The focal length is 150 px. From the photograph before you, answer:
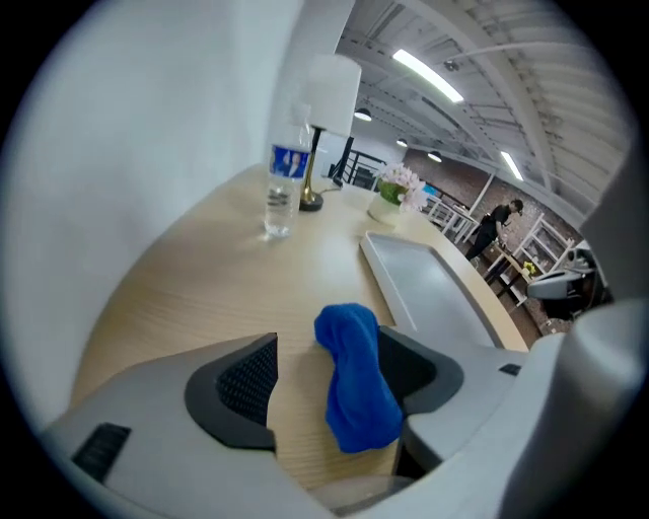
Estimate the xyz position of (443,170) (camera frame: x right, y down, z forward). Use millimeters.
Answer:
(4310, -3218, 4356)

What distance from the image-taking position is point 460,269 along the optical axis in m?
0.449

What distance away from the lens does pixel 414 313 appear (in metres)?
0.227

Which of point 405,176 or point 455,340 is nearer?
point 455,340

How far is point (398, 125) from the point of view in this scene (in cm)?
429.8

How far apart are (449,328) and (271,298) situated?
30.9cm

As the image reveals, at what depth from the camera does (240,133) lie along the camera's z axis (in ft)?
1.431

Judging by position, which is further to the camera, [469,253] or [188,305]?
[469,253]

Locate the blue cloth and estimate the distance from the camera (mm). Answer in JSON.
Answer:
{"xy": [355, 381], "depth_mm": 102}

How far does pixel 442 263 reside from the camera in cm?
38.0

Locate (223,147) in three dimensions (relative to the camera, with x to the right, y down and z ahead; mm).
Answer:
(-317, -344, 361)

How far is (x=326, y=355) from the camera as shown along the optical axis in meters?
0.161

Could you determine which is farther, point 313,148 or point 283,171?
point 313,148

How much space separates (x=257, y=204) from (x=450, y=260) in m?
0.666

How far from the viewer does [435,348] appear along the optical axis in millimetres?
186

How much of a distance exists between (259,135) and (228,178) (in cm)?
38.7

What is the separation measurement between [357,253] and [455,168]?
259.12 inches

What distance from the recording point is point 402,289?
10.38 inches
